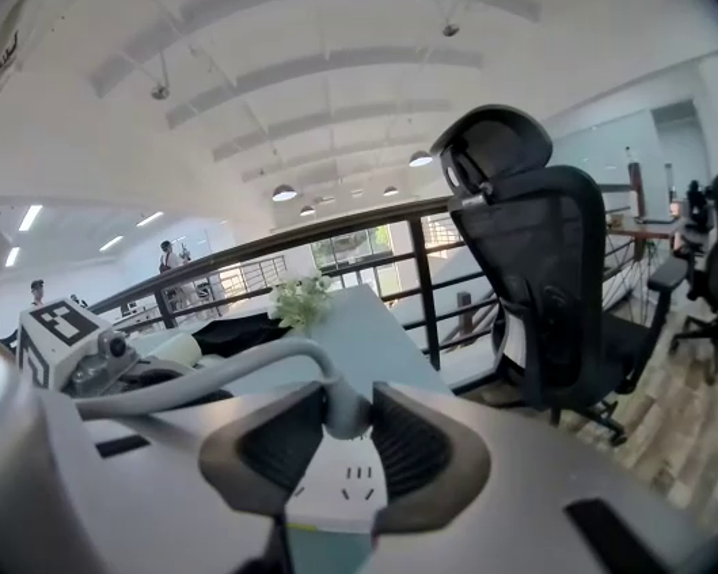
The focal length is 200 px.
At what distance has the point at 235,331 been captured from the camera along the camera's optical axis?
1.573 feet

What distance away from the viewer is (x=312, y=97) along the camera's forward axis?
2.827m

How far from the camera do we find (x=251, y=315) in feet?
1.884

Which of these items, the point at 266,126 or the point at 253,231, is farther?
the point at 253,231

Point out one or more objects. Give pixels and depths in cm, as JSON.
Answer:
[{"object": "grey plug", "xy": [341, 405], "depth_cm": 9.7}]

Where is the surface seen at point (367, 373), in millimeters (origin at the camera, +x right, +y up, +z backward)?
(11, -110, -250)

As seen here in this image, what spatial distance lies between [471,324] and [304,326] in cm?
274.3

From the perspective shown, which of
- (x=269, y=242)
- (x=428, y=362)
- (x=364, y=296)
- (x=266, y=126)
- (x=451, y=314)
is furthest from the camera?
(x=266, y=126)

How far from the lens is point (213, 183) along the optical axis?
3840mm

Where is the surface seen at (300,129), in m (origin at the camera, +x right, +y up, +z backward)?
(-1.192, 3.254, -3.495)

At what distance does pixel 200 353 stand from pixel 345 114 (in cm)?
484.4

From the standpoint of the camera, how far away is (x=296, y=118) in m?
3.366

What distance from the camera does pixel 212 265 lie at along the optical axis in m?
0.852

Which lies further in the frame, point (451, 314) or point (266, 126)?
point (266, 126)

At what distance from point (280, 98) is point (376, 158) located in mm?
3221

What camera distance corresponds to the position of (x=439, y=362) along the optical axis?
108.2 centimetres

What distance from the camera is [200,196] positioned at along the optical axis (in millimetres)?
3455

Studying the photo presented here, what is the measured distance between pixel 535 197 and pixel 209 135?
4936 mm
